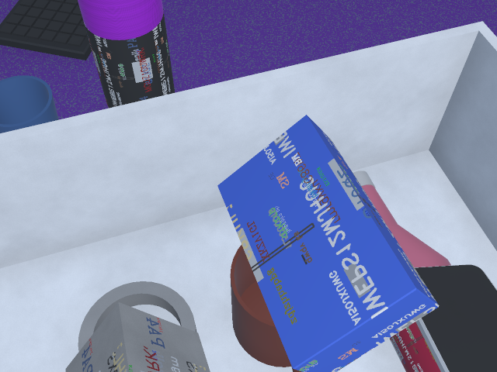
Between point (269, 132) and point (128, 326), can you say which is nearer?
point (128, 326)

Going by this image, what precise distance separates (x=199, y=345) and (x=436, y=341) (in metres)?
0.171

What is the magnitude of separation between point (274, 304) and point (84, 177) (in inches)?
8.14

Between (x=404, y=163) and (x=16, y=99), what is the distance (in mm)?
412

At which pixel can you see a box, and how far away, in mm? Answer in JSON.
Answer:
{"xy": [321, 252], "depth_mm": 377}

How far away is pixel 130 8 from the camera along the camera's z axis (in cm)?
49.6

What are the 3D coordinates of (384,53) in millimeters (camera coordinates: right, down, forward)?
(116, -113, 484)

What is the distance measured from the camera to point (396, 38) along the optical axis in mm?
750

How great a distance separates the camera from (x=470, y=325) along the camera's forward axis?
1.346 feet

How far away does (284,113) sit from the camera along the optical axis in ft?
1.651

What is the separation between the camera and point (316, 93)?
0.496 meters

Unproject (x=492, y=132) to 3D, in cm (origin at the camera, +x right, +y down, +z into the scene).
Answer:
(22.4, -4.9, 52.0)

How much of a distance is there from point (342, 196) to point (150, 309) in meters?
0.233

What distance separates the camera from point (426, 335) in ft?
1.321

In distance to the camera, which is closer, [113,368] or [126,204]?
[113,368]

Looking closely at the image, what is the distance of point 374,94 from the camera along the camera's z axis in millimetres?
525

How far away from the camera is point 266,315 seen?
1.697ft
